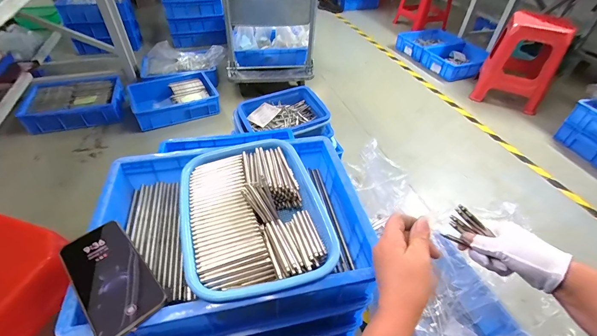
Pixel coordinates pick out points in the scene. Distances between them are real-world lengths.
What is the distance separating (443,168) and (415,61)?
868 millimetres

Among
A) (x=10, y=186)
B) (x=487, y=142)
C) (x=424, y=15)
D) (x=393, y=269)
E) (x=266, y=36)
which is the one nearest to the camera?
(x=393, y=269)

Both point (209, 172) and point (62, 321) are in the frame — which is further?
point (209, 172)

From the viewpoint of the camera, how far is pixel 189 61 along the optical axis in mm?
1643

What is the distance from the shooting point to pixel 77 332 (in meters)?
0.330

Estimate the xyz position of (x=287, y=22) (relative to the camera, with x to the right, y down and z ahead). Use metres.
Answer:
(-0.056, -0.722, 1.450)

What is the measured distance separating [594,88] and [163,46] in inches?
90.26

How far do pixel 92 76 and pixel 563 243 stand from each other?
7.406 feet

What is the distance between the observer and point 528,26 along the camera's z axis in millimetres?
1460

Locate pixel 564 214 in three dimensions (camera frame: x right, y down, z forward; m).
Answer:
(1.036, 0.181, 1.141)

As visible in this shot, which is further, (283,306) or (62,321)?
(283,306)

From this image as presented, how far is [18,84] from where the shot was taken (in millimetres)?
1431

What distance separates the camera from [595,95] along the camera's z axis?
4.538 ft

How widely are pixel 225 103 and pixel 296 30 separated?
55.2cm

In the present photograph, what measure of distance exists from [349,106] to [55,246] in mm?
1345

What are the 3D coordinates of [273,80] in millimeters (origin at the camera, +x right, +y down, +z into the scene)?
(-132, -471, 1573)

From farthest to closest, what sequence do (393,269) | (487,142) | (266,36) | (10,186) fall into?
(266,36), (487,142), (10,186), (393,269)

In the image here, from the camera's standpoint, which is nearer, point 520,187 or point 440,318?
point 440,318

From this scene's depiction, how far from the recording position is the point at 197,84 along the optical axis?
1.541 meters

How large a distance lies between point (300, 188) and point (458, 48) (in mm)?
1877

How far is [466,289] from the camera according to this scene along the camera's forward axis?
69.7cm

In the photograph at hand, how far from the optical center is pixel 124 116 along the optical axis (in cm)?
146.3

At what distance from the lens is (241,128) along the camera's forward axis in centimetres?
104.5
